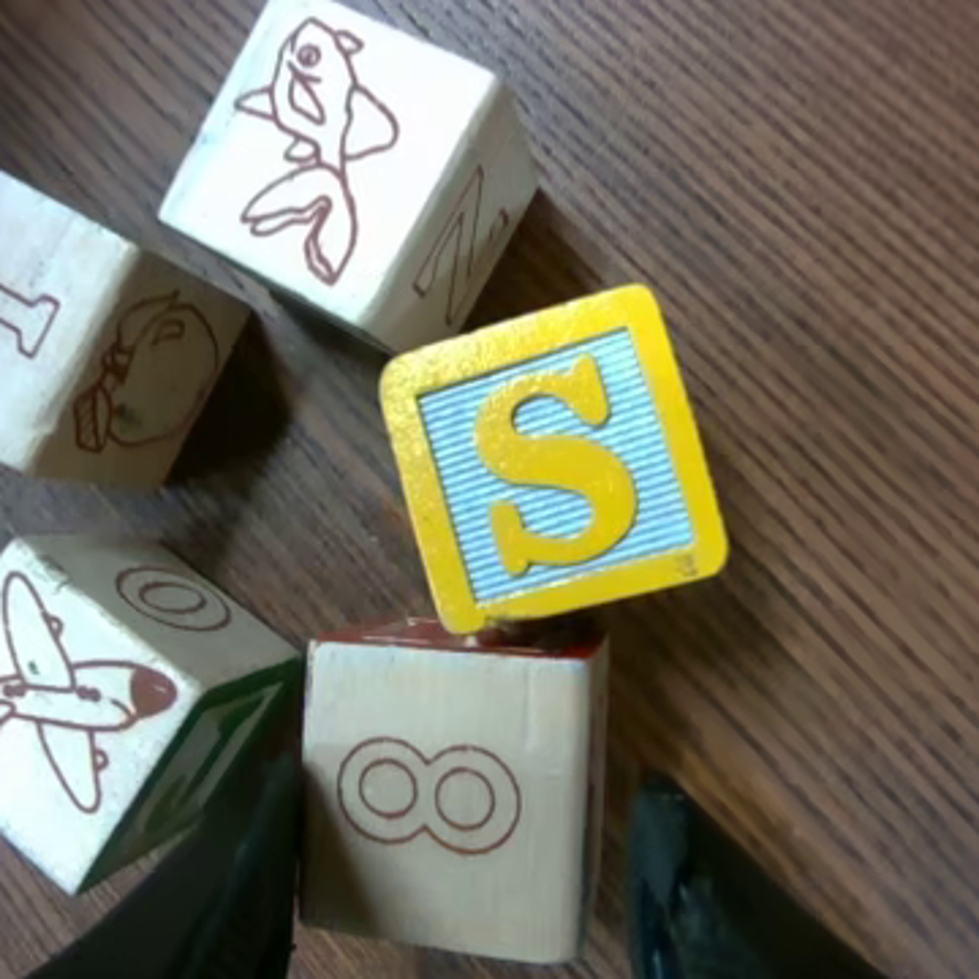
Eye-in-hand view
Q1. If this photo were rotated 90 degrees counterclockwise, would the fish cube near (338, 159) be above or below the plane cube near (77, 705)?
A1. above

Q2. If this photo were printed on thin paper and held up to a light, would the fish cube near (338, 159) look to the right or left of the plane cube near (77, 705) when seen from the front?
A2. right

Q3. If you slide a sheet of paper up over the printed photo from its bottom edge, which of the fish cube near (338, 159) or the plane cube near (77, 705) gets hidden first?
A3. the plane cube

